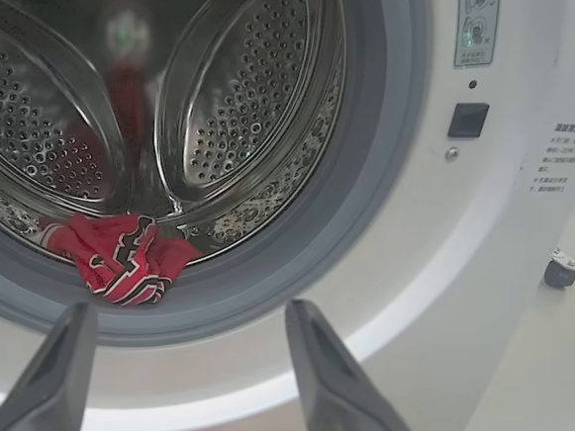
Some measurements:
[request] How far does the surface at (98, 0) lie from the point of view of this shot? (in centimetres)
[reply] 48.5 cm
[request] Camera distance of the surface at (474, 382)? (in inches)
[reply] 16.4 in
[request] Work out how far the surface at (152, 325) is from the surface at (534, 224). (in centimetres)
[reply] 25.5 cm
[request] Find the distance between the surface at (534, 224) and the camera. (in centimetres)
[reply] 34.6 cm
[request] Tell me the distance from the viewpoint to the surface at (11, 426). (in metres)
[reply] 0.066 m
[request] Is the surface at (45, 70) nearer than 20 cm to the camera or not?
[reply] No
